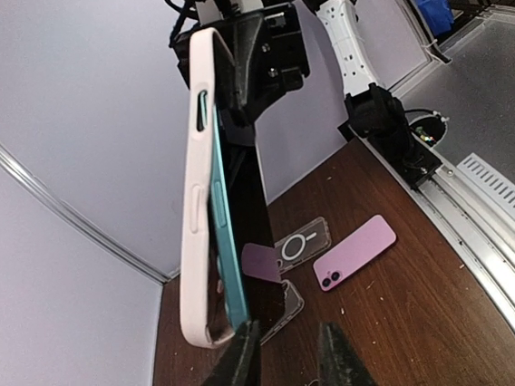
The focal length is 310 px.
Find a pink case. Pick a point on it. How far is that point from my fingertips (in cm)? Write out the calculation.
Where the fingertips would meet: pixel (289, 335), depth ≈ 9.3 cm
Pink case: pixel (374, 236), depth ≈ 46.8 cm
Forward = object depth − fingertip depth = 46.8 − 9.3 = 37.5 cm
Right of the fingertips ≈ 13.8 cm
Down from the fingertips ≈ 4.1 cm
Distance = √(forward² + right² + down²) = √(37.5² + 13.8² + 4.1²) = 40.2 cm
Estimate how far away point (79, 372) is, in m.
0.466
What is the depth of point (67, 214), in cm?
71.6
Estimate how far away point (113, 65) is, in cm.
57.2
